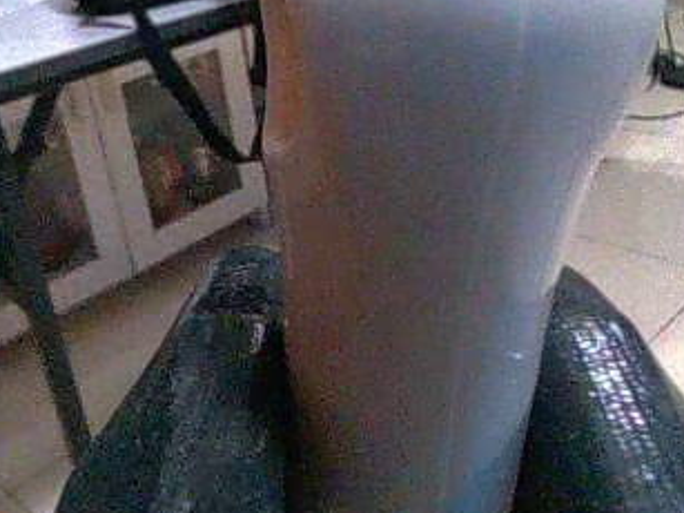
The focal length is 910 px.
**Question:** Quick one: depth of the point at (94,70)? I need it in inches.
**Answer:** around 31.1in

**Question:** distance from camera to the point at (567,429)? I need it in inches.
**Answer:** around 2.6in

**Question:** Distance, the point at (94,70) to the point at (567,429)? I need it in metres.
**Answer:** around 0.783m

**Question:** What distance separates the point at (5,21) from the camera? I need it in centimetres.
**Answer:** around 85.7cm

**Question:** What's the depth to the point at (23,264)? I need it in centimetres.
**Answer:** around 77.9cm

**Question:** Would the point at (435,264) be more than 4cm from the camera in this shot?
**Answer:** yes

